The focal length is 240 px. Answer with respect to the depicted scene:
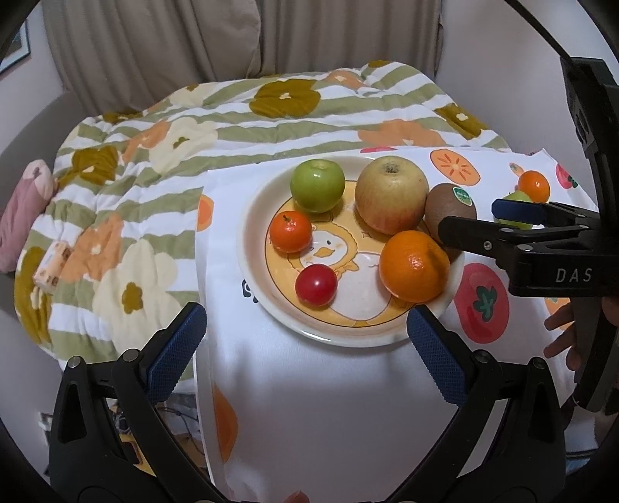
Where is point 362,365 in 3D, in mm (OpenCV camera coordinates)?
(42, 97, 159)

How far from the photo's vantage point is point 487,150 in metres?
0.33

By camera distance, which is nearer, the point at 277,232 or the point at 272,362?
the point at 272,362

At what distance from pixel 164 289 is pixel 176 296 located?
34mm

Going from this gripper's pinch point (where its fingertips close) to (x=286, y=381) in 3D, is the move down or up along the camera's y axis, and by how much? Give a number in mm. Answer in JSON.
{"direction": "down", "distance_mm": 73}

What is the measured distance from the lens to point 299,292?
17.0cm

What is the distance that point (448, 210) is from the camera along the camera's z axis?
155mm

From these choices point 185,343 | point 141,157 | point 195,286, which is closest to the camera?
point 185,343

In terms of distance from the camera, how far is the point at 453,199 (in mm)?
157

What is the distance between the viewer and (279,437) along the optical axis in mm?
127

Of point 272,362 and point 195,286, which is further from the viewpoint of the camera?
point 195,286

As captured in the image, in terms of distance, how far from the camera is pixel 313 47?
0.94m

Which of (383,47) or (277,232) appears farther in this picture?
(383,47)

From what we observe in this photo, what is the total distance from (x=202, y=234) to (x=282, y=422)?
0.623 ft

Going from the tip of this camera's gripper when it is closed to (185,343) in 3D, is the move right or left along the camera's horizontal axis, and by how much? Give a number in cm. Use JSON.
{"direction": "left", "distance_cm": 4.9}

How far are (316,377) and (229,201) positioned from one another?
0.20 metres

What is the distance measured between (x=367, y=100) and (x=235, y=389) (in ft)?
2.75

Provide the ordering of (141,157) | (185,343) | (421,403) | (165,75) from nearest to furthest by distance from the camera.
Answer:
(185,343), (421,403), (141,157), (165,75)

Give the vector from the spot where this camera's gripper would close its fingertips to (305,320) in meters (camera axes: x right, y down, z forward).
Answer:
(-0.001, 0.025, 0.033)

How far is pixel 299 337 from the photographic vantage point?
174mm

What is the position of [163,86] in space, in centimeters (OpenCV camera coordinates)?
(-75.3, -78.8, 88.6)

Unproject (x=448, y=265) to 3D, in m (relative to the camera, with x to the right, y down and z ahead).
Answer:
(0.106, 0.021, 0.157)

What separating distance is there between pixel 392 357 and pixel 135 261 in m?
0.53

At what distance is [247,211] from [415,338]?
167mm

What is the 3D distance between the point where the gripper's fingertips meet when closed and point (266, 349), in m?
0.07

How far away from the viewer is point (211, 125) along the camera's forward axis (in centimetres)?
68.1

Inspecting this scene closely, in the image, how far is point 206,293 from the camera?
0.19 meters
